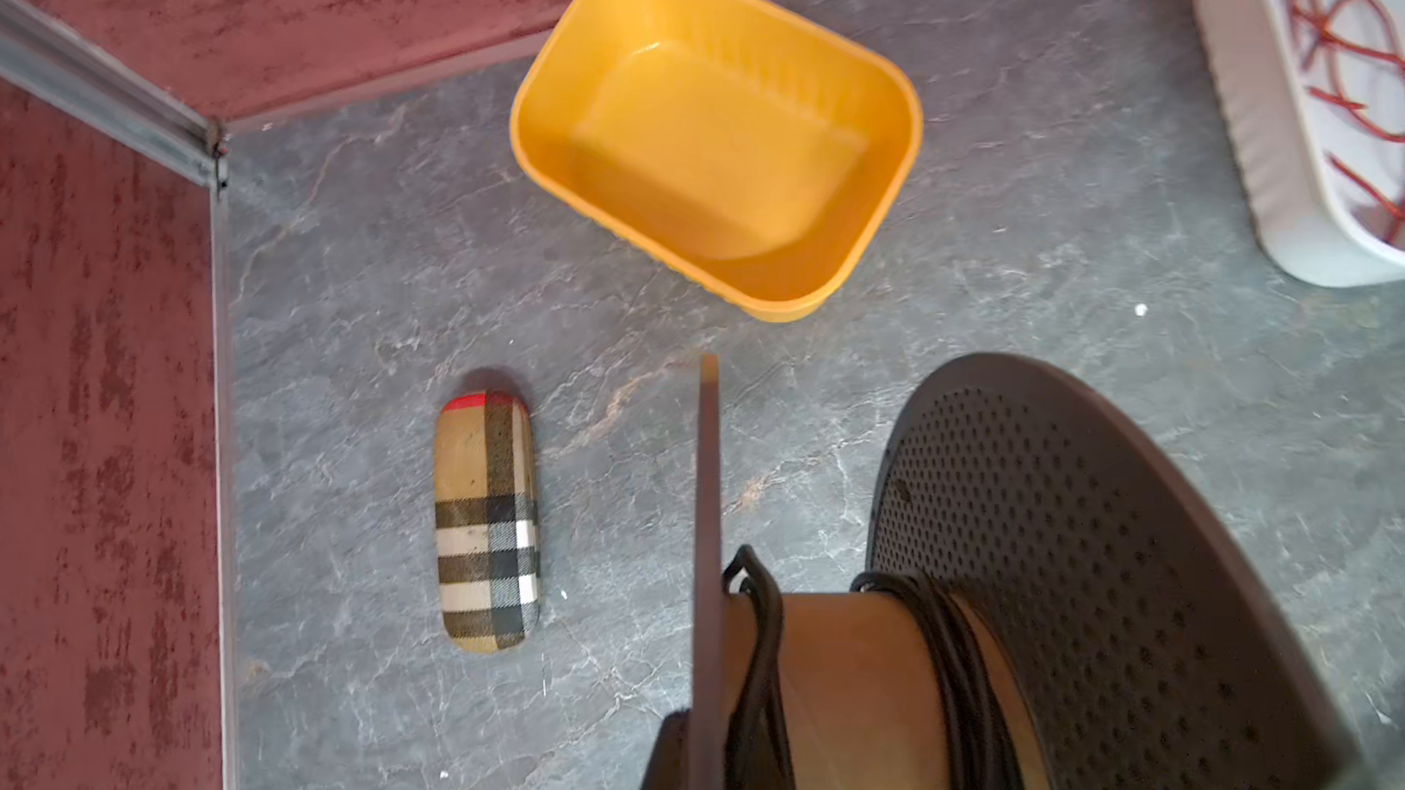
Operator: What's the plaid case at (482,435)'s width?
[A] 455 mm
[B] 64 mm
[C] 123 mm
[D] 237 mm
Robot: [B]
